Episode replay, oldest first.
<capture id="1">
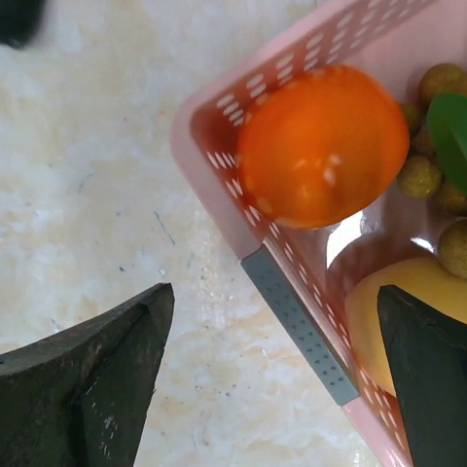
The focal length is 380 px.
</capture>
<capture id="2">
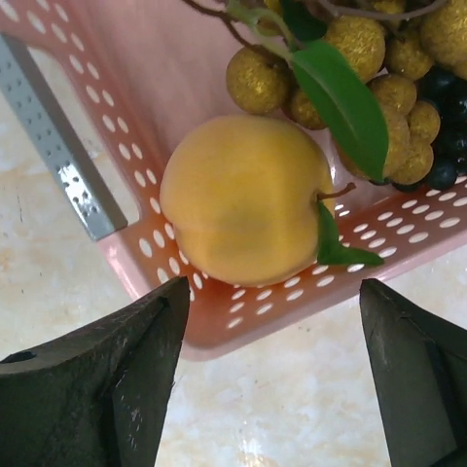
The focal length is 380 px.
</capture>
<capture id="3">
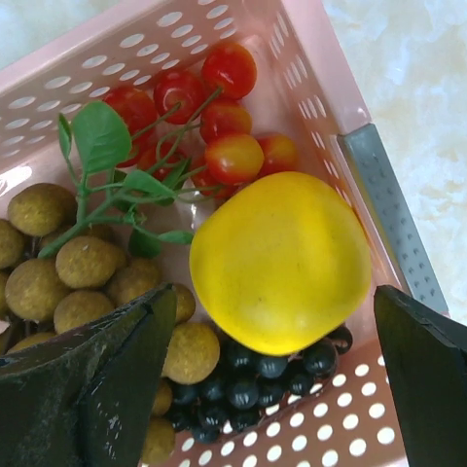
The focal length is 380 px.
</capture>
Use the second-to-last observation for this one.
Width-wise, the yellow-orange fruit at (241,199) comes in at 0.07 metres.
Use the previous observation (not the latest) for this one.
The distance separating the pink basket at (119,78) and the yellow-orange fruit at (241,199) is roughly 0.12 metres.
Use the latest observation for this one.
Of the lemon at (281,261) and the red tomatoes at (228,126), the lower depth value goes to the lemon.
